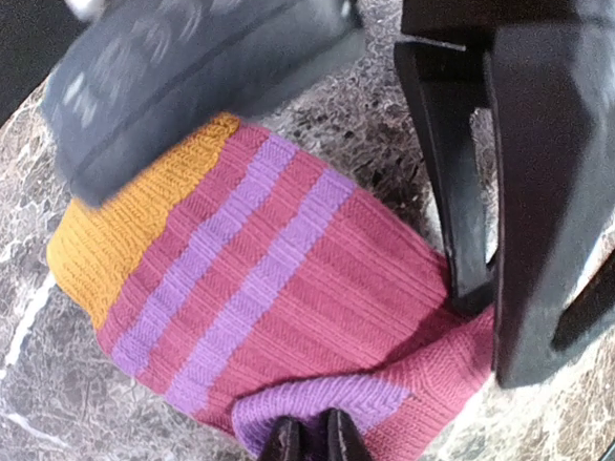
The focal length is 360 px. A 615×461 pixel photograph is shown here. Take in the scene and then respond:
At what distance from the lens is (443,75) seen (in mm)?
72

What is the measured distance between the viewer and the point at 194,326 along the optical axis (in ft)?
0.306

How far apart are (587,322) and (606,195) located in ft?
0.147

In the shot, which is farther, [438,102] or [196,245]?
[196,245]

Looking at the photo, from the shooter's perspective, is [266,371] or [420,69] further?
[266,371]

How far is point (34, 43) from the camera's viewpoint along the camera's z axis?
103 millimetres

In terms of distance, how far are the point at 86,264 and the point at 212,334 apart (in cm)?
4.6

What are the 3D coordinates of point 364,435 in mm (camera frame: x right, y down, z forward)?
(15, 54, 85)

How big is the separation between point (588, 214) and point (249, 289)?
7.9cm

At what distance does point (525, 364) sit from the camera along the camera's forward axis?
65 millimetres

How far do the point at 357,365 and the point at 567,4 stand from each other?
0.092 meters

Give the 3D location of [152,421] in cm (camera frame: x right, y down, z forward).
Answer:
(-5.1, 6.3, 10.0)

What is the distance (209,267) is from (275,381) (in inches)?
1.42

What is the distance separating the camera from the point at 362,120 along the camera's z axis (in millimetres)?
118

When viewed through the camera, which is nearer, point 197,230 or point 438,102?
point 438,102

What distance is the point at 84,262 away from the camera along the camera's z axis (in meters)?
0.097

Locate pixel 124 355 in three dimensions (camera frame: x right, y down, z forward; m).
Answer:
(-0.055, 0.037, 0.094)

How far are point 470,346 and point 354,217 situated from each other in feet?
0.155

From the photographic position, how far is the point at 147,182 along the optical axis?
0.098 meters

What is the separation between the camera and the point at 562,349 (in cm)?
6.3

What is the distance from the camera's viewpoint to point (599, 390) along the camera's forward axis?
4.02 inches
